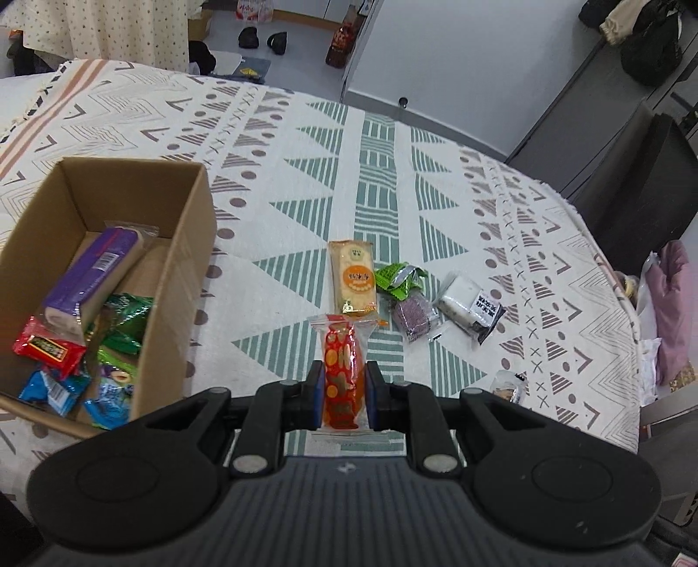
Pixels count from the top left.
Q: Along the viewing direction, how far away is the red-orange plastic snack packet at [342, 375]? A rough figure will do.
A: 5 inches
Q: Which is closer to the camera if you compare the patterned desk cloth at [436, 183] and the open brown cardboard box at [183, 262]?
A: the open brown cardboard box
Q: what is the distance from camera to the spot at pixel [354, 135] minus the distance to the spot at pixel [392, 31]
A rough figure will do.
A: -22 inches
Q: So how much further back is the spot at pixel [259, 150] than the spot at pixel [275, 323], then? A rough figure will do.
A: 4 inches
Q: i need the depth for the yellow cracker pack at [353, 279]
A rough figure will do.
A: 12 inches
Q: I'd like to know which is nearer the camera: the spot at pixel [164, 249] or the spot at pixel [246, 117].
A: the spot at pixel [164, 249]
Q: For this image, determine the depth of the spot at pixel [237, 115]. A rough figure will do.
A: 16 inches
